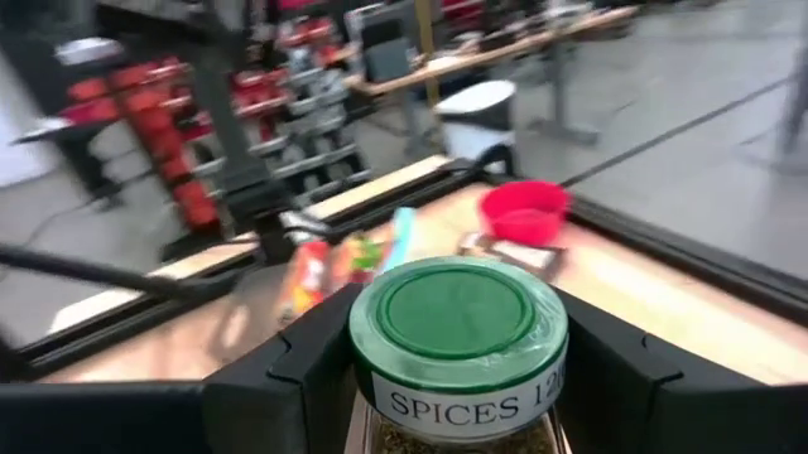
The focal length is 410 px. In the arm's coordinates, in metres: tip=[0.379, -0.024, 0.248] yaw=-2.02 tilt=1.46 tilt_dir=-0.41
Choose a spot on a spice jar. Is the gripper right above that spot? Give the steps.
Spice jar: pixel (458, 325)
Where the gripper would land: (445, 299)
Gap right in the picture ≈ 0.004 m
Gap up in the picture ≈ -0.026 m
Picture right, in the arm's axes = (cos(yaw), sin(yaw)) = (cos(-2.02), sin(-2.02)) = (-0.434, -0.901)
Picture up, in the arm's axes = (-sin(yaw), cos(yaw)) = (0.901, -0.434)
Move = gap right × picture right + gap up × picture up = 0.004 × (-0.434, -0.901) + (-0.026) × (0.901, -0.434) = (-0.025, 0.008) m
Target = tip + move = (0.379, -0.024) + (-0.025, 0.008) = (0.354, -0.016) m
Length of the move = √((-0.025)² + 0.008²) = 0.026 m
Lined up (within 0.02 m)? 0.026 ≥ 0.02, so no
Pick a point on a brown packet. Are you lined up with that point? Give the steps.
Brown packet: pixel (537, 260)
Where the gripper would land: (445, 299)
Gap right in the picture ≈ 0.086 m
Gap up in the picture ≈ 0.324 m
Picture right, in the arm's axes = (cos(yaw), sin(yaw)) = (cos(-2.02), sin(-2.02)) = (-0.434, -0.901)
Picture up, in the arm's axes = (-sin(yaw), cos(yaw)) = (0.901, -0.434)
Move = gap right × picture right + gap up × picture up = 0.086 × (-0.434, -0.901) + 0.324 × (0.901, -0.434) = (0.255, -0.218) m
Target = tip + move = (0.379, -0.024) + (0.255, -0.218) = (0.634, -0.242) m
Length of the move = √(0.255² + (-0.218)²) = 0.335 m
Lined up (within 0.02 m)? 0.335 ≥ 0.02, so no
